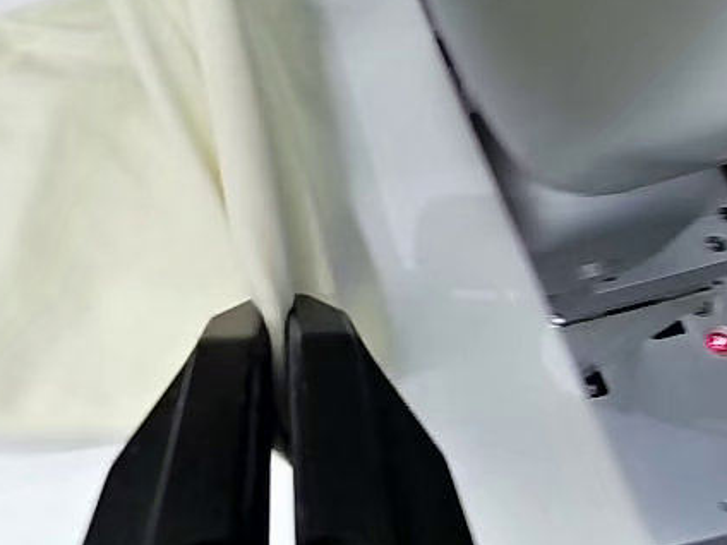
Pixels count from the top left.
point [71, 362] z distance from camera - 189 millimeters
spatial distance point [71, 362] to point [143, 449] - 155 millimeters
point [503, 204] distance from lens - 235 millimeters
